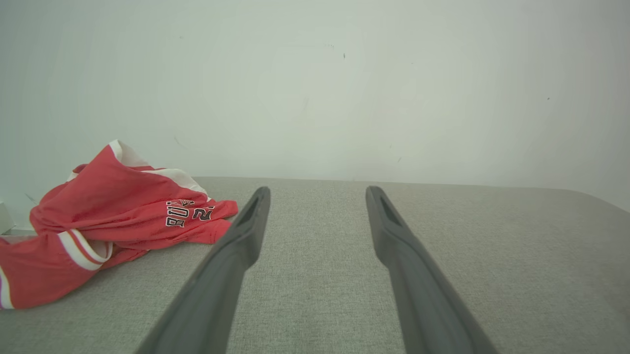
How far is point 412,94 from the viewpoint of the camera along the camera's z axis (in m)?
0.589

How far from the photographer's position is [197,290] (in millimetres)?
60

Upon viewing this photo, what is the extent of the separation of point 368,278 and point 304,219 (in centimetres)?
12.6

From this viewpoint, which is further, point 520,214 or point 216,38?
point 216,38

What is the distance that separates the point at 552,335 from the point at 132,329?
1.265 ft

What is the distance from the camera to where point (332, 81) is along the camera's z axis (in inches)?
22.29

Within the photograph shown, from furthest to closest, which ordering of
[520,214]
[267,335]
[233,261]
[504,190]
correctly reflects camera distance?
[504,190], [520,214], [267,335], [233,261]

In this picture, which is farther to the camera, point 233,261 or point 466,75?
point 466,75

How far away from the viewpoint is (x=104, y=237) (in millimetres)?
230

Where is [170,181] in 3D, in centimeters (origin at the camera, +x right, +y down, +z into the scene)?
(-16.9, -0.8, 27.4)

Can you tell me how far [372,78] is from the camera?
569 millimetres

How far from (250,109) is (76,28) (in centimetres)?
41.2

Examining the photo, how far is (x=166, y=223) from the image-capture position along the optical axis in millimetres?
260

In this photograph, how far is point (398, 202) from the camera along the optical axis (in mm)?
412

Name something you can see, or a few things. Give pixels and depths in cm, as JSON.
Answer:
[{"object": "garment", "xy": [123, 216], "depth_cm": 23.6}]

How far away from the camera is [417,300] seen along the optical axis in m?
0.063

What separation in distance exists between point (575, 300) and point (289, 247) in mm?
327

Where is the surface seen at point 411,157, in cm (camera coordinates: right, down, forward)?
(26.5, -8.6, 65.8)
